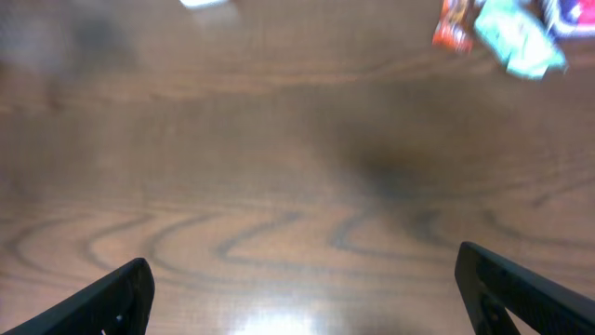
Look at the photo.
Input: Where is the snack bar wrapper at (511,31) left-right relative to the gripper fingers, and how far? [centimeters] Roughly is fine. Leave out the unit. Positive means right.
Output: 26
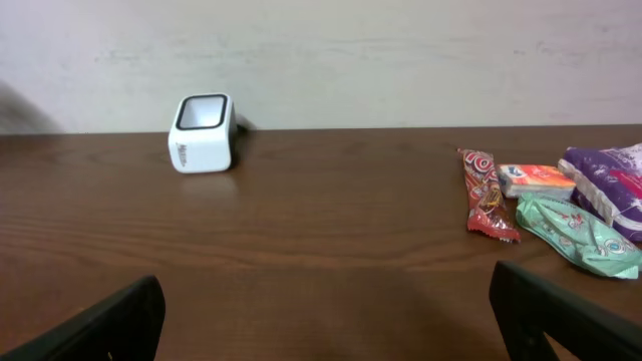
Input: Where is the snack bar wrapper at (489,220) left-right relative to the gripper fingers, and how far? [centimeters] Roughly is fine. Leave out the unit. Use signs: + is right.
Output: 18
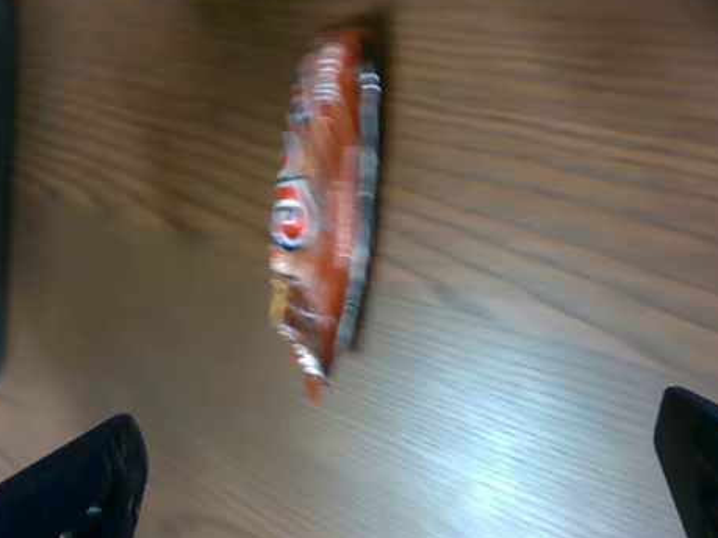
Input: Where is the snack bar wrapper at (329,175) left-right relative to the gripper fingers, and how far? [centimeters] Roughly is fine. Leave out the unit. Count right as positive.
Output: -3
